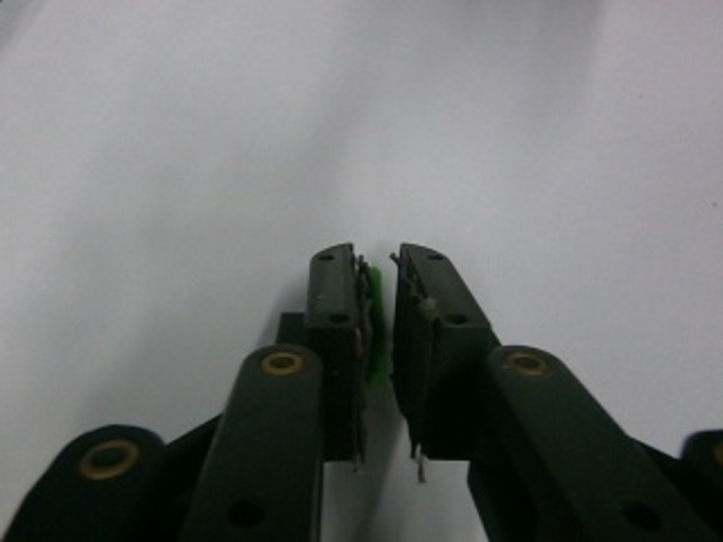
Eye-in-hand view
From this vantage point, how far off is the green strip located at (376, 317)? 3.8 in or so.
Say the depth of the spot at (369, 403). Looks like 3.8 in.
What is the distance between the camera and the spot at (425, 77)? Estimated at 5.3 in.
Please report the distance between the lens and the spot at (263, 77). The spot at (263, 77) sits about 5.1 in away.
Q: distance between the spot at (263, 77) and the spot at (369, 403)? It comes to 3.5 in.
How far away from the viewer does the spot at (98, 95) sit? Approximately 4.8 in.
